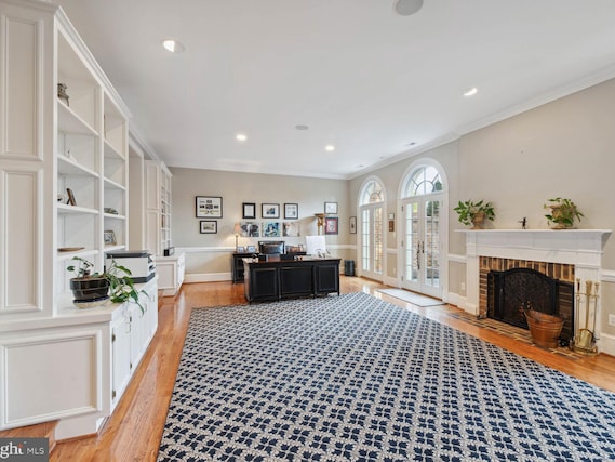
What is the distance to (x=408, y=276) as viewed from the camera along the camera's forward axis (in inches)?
245

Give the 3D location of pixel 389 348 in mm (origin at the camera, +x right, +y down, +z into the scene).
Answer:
(889, 1268, 3169)

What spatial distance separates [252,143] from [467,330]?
4.55 m

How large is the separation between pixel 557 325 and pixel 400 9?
344 centimetres

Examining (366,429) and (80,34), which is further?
(80,34)

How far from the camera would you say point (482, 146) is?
14.1ft

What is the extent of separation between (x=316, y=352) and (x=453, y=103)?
3409mm

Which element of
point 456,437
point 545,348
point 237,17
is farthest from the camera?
point 545,348

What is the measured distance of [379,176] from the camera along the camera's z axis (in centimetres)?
716

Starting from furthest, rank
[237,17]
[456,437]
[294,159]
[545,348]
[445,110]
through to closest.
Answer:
1. [294,159]
2. [445,110]
3. [545,348]
4. [237,17]
5. [456,437]

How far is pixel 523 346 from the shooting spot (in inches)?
126

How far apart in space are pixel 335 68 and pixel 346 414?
3.00m

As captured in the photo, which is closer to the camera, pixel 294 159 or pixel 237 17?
pixel 237 17

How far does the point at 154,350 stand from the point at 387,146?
16.1 ft

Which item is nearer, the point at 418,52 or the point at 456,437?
the point at 456,437

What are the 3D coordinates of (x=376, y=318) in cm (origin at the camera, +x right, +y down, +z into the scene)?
(100, 126, 425)

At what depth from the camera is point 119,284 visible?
232 cm

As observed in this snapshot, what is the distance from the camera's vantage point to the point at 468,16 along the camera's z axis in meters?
2.15

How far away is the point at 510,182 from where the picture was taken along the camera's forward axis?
390cm

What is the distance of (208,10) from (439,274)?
5016mm

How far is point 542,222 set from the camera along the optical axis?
139 inches

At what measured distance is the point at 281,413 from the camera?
2.10 m

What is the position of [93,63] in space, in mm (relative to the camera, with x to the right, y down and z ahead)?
(-1686, -1325, 2431)
